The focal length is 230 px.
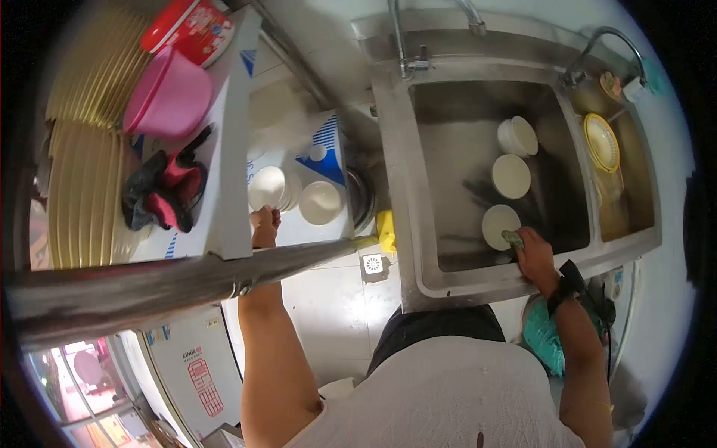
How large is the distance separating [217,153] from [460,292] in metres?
0.446

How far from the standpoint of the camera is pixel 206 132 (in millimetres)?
199

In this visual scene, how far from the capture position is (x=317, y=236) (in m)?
0.602

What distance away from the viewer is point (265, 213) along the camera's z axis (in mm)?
499

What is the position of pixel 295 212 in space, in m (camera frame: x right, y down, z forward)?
(-0.147, -0.045, 0.595)

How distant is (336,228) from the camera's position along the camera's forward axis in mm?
621

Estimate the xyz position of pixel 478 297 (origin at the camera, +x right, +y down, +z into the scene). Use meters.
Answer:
(0.249, 0.134, 0.386)

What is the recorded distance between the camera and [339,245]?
1.581 feet

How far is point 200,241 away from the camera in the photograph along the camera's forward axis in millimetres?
198

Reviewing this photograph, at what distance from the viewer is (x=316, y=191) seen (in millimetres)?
598

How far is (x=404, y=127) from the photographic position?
43.1 cm

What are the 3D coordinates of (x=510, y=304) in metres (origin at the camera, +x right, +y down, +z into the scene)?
(1.040, 0.487, 1.179)

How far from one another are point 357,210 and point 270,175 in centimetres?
43.9

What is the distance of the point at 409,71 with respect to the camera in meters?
0.411

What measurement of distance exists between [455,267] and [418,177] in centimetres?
20.3
